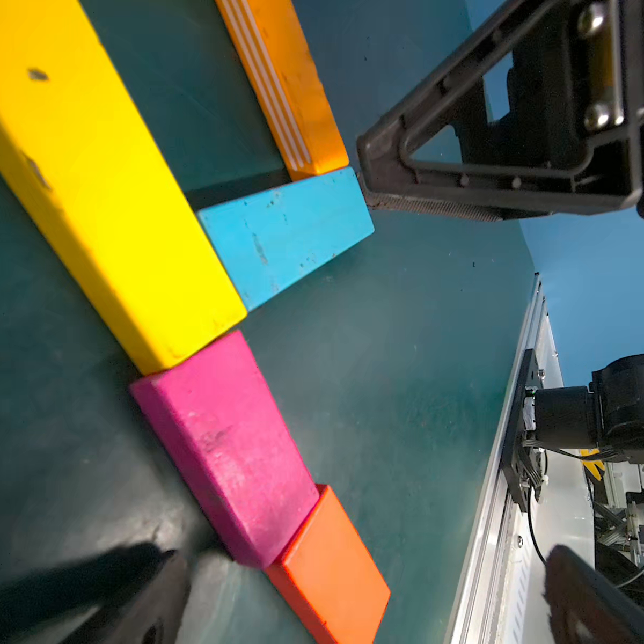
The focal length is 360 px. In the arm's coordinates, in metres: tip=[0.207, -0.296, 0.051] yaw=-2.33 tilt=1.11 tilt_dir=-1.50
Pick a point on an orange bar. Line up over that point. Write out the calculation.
Orange bar: pixel (327, 578)
Spot straight below the gripper: (294, 532)
Gap right in the picture ≈ 0.016 m
Gap up in the picture ≈ -0.015 m
Picture right, in the arm's axes = (cos(yaw), sin(yaw)) = (cos(-2.33), sin(-2.33)) = (-0.688, -0.725)
Picture up, in the arm's axes = (-sin(yaw), cos(yaw)) = (0.725, -0.688)
Move = gap right × picture right + gap up × picture up = 0.016 × (-0.688, -0.725) + (-0.015) × (0.725, -0.688) = (-0.022, -0.001) m
Goal = tip + move = (0.207, -0.296) + (-0.022, -0.001) = (0.185, -0.297) m
Distance to move = √((-0.022)² + (-0.001)²) = 0.022 m
Lined up to begin with (within 0.02 m)? 0.022 ≥ 0.02, so no
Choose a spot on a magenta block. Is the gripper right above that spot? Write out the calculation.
Magenta block: pixel (209, 403)
Spot straight below the gripper: (294, 532)
Gap right in the picture ≈ -0.032 m
Gap up in the picture ≈ 0.034 m
Picture right, in the arm's axes = (cos(yaw), sin(yaw)) = (cos(-2.33), sin(-2.33)) = (-0.688, -0.725)
Picture up, in the arm's axes = (-sin(yaw), cos(yaw)) = (0.725, -0.688)
Move = gap right × picture right + gap up × picture up = -0.032 × (-0.688, -0.725) + 0.034 × (0.725, -0.688) = (0.047, 0.000) m
Goal = tip + move = (0.207, -0.296) + (0.047, 0.000) = (0.254, -0.296) m
Distance to move = √(0.047² + 0.000²) = 0.047 m
Lined up (within 0.02 m)? 0.047 ≥ 0.02, so no
